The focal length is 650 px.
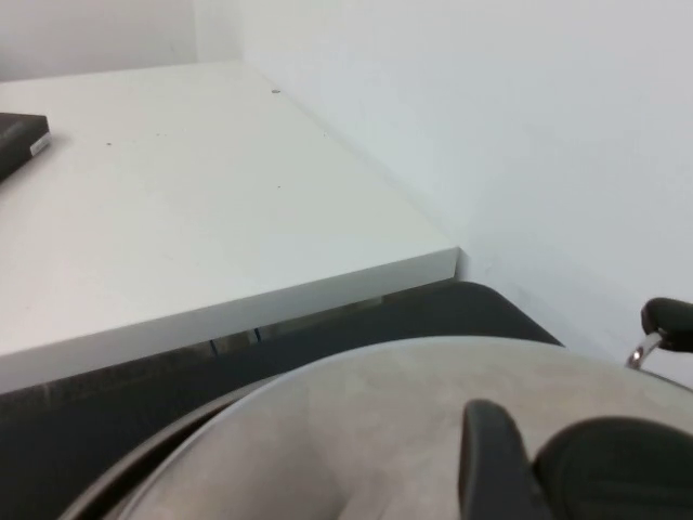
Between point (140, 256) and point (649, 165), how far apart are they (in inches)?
13.27

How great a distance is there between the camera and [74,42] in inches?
36.07

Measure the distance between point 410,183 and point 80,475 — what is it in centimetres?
35.6

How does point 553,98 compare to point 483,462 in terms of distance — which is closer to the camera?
point 483,462

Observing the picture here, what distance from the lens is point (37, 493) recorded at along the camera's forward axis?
317mm

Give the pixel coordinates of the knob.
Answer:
(669, 319)

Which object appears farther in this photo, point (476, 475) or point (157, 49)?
point (157, 49)

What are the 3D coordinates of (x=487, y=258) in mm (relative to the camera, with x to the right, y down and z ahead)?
(109, -12, 498)

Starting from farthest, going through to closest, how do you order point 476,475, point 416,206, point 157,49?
1. point 157,49
2. point 416,206
3. point 476,475

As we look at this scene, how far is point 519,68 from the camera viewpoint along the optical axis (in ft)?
1.400

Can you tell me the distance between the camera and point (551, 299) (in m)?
0.446

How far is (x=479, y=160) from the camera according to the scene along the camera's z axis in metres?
0.483

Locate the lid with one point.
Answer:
[356,432]

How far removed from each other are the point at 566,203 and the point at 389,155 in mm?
214

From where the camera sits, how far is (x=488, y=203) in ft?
1.587

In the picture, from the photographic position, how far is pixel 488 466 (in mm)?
91

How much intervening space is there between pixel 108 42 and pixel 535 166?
730 mm

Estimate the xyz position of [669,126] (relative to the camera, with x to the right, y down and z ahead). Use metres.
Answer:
(0.166, -0.076, 0.339)

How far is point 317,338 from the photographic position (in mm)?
419
